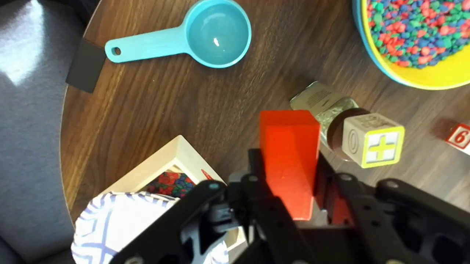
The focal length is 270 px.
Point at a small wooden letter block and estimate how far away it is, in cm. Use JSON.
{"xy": [372, 133], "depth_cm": 18.7}
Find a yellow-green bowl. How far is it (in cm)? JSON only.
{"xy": [444, 76], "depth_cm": 25.3}
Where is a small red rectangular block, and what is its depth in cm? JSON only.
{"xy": [289, 127], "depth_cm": 14.8}
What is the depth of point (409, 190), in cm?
11.7
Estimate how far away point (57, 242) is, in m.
1.02
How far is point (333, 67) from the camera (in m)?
0.30
